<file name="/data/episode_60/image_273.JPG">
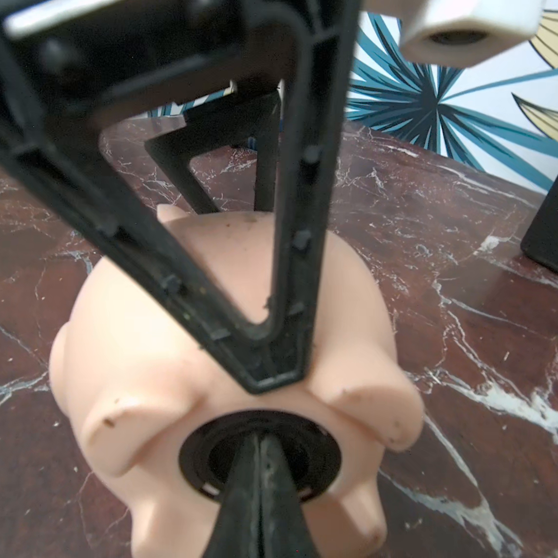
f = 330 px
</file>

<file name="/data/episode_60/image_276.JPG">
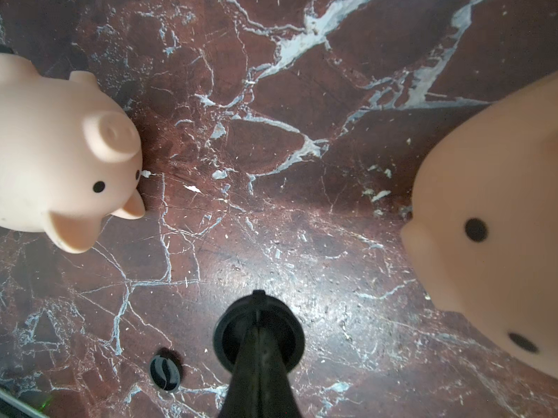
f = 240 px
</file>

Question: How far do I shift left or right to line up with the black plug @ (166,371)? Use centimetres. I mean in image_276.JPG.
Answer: Should be 8.8 centimeters to the left.

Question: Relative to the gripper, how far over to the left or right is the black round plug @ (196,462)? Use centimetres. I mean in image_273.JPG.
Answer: Something like 1.6 centimeters to the left.

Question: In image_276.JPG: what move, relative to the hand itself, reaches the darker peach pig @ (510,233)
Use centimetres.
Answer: The darker peach pig @ (510,233) is 7.4 centimeters to the right, 4.9 centimeters up and 0.3 centimeters back.

